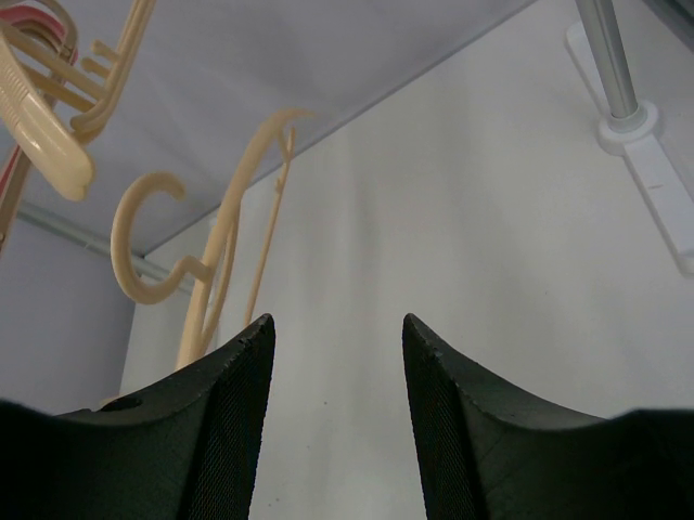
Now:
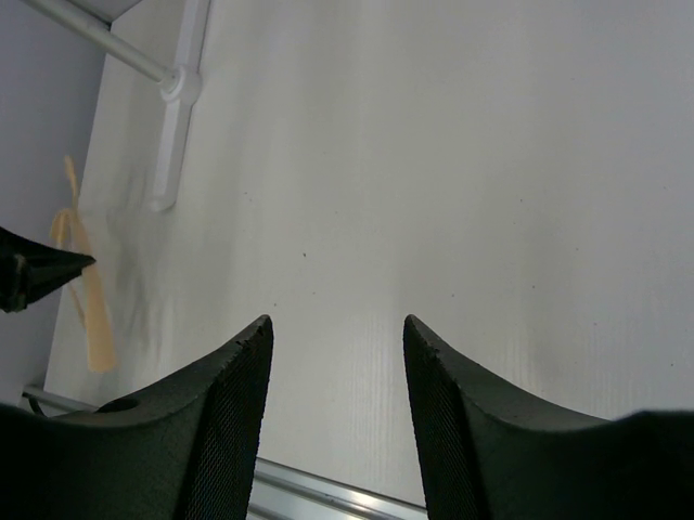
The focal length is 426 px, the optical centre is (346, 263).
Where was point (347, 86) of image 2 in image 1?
[337, 282]
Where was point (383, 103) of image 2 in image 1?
[363, 290]
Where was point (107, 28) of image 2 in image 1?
[142, 258]
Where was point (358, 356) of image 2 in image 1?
[378, 471]
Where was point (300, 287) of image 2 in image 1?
[326, 428]
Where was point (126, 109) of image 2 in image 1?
[161, 318]
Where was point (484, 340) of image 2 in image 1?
hidden
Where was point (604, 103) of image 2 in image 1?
[492, 274]
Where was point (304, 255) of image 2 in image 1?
[324, 403]
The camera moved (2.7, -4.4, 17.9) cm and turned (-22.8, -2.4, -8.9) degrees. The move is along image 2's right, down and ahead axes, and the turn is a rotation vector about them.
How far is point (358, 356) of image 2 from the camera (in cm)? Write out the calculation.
In image 1: (378, 471)
Lens distortion: small
Without the rotation = (378, 471) rotated by (22.8, 2.4, 8.9) degrees = (375, 291)
Shift in y = 291 - 356 = -65 px
Pixels from centre = 291 - 263 = 28 px
Depth = (focal length · move down - pixels from centre · move ahead) / shift = (426 · (-4.4) - 28 · 17.9) / (-65) = (-1874.4 - 501.2) / (-65) = -2375.6 / (-65) = 36.5 cm
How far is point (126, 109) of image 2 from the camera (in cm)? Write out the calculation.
In image 1: (161, 318)
Lens distortion: small
Without the rotation = (161, 318) rotated by (22.8, 2.4, 8.9) degrees = (182, 117)
Shift in x = 182 - 126 = 56 px
Pixels from centre = 182 - 346 = -164 px
Depth = (focal length · move right - pixels from centre · move ahead) / shift = (426 · 2.7 - (-164) · 17.9) / 56 = (1150.2 - (-2935.6)) / 56 = 4085.8 / 56 = 73.0 cm
